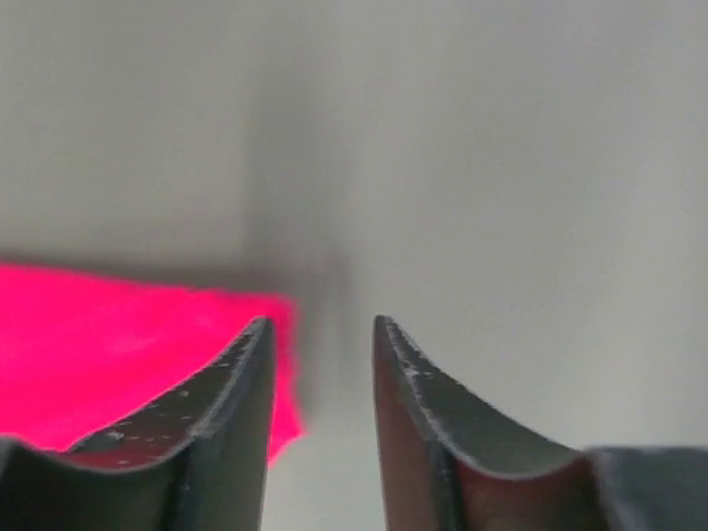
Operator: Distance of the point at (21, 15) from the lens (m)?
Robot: 0.146 m
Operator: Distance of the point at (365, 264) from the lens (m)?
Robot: 0.177 m
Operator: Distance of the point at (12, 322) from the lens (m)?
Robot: 0.155 m
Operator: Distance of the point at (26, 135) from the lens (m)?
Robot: 0.152 m
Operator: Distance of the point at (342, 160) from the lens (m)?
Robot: 0.170 m
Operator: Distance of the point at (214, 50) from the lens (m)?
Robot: 0.157 m
